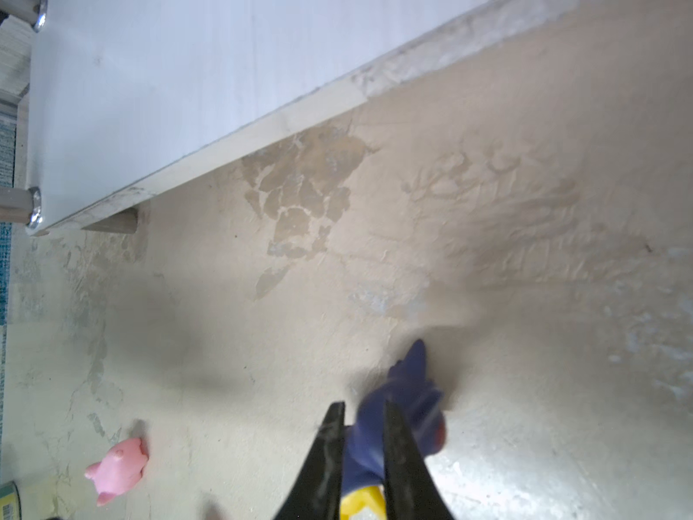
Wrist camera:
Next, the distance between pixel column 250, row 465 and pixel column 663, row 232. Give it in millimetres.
About 245 millimetres.
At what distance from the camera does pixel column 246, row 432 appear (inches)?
Pixel column 246, row 432 sits about 8.0 inches away.
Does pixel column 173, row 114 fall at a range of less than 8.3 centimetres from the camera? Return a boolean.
False
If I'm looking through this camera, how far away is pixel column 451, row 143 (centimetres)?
Somewhere near 13.8 centimetres.
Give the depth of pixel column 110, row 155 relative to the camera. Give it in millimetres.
About 179 millimetres.
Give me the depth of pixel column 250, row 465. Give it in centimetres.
Maybe 20.0 centimetres.
